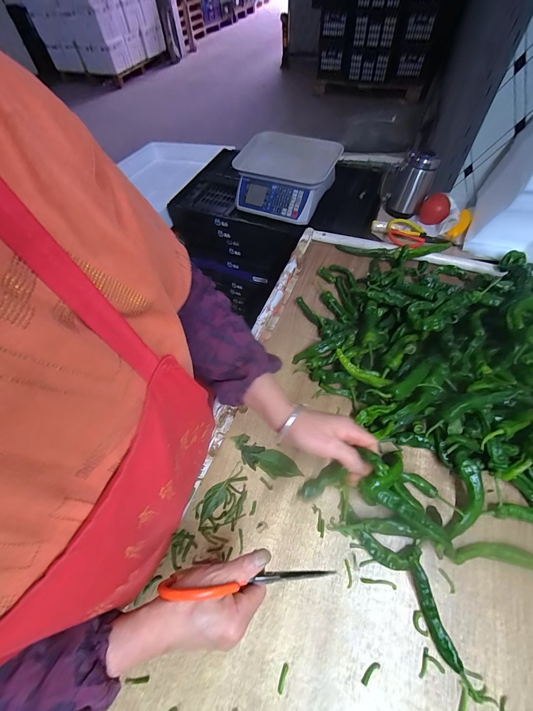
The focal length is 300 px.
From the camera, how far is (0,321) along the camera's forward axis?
5.83 inches

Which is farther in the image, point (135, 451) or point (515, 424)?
point (515, 424)

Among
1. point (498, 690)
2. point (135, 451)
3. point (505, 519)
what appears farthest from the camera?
point (505, 519)

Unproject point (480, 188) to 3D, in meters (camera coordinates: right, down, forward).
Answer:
(0.551, -0.431, 0.765)

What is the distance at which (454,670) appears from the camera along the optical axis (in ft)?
1.16

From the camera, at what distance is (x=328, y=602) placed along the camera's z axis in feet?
1.28

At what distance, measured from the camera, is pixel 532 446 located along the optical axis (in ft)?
1.41

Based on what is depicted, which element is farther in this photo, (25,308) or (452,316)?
(452,316)

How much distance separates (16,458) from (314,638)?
0.42 meters

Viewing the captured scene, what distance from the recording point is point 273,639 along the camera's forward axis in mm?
376

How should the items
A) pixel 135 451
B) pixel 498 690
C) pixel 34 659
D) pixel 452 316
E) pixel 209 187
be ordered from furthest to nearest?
pixel 209 187 → pixel 452 316 → pixel 498 690 → pixel 34 659 → pixel 135 451

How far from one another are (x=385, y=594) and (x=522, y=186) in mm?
765

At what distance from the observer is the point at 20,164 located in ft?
0.53

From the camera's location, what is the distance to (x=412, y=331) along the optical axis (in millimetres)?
562

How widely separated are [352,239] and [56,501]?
77.7 centimetres

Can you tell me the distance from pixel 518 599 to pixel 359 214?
0.96 metres

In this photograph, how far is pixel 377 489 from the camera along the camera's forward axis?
407mm

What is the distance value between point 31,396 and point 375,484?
0.40m

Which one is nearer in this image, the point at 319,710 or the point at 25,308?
the point at 25,308

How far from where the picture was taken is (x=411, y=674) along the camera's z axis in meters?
0.35

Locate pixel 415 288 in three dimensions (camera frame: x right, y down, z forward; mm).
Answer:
(298, -134, 594)

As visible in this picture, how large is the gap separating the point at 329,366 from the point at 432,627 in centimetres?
38.9

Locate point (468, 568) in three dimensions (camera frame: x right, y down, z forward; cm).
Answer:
(27.5, 28.9, 40.3)
